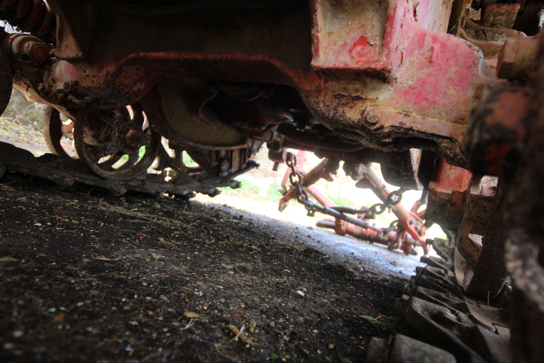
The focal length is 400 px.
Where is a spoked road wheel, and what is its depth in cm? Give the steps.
Pixel: (116, 142)
Endpoints: (74, 127), (155, 156)
Span in the image = sqrt((155 - 74)^2 + (156 - 127)^2) = 86 px
Physical span ≈ 26.0 cm
Depth = focal length * physical span / span in the image = 400 * 26.0 / 86 = 120.9 cm
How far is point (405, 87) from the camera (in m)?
0.65
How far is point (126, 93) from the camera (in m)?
0.91
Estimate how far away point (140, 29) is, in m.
0.85
